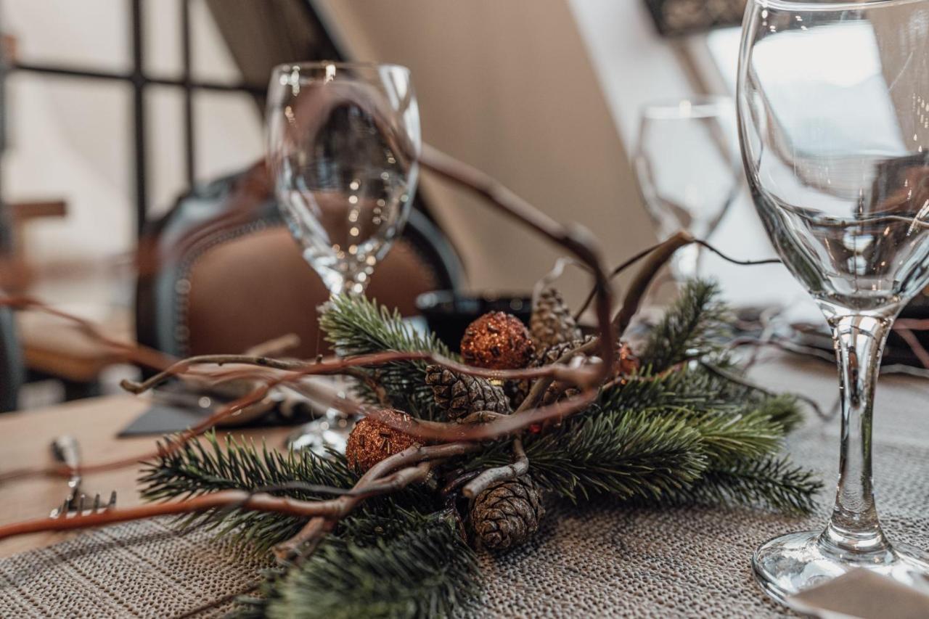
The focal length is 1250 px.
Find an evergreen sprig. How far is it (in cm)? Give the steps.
Position in the image: (567, 458)
Endpoints: (145, 495), (795, 403)
Span in the image = √((795 − 145)² + (495 − 403)²) = 656 px
Real span ≈ 29.5 cm
Depth = focal length × real span ÷ span in the image = 1250 × 29.5 ÷ 656 = 56.2 cm
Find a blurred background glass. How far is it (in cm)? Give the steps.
Position in the image: (689, 169)
Endpoints: (685, 279), (690, 99)
Span in the image = √((690 − 685)² + (279 − 99)²) = 180 px
Real span ≈ 14.5 cm
Depth = focal length × real span ÷ span in the image = 1250 × 14.5 ÷ 180 = 100.7 cm
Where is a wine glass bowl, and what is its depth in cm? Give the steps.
Position in the image: (342, 179)
Endpoints: (325, 456), (348, 65)
Span in the image = √((348 − 325)² + (456 − 65)²) = 392 px
Real span ≈ 21.6 cm
Depth = focal length × real span ÷ span in the image = 1250 × 21.6 ÷ 392 = 68.9 cm
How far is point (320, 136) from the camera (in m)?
0.684
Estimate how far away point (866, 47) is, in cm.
48.5
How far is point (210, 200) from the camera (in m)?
1.207
